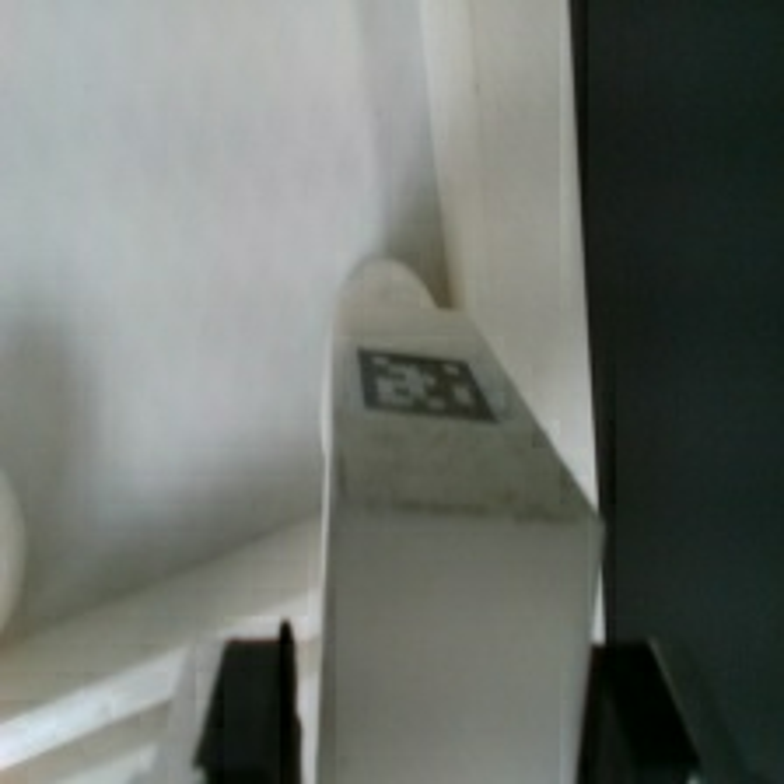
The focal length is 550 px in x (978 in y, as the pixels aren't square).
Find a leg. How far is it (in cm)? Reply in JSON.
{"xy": [449, 526], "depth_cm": 6.1}
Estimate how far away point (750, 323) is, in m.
0.161
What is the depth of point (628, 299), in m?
0.155
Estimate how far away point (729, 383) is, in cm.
16.3
